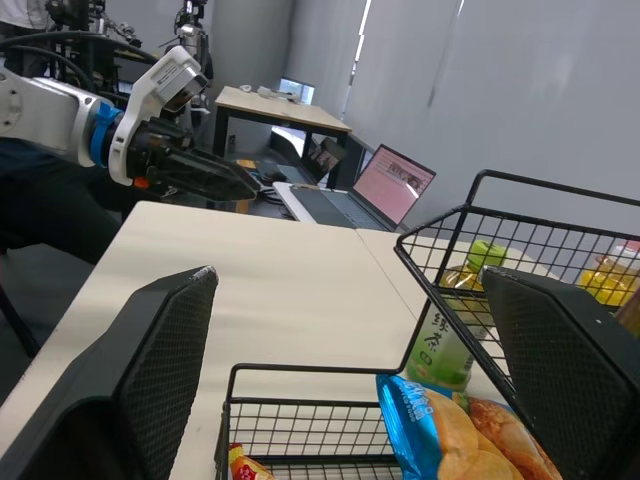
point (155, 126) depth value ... 31.7 centimetres
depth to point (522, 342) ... 8.5 centimetres
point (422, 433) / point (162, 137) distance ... 28.5 centimetres
